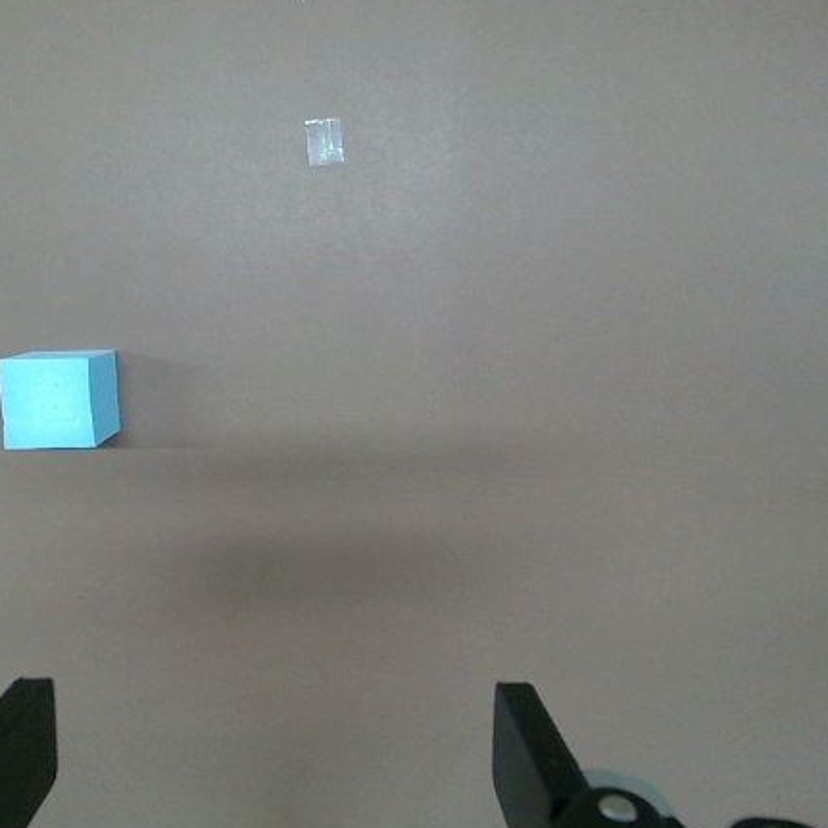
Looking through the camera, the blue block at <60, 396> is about 48.7 centimeters away.
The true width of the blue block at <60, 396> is 7.5 centimeters.
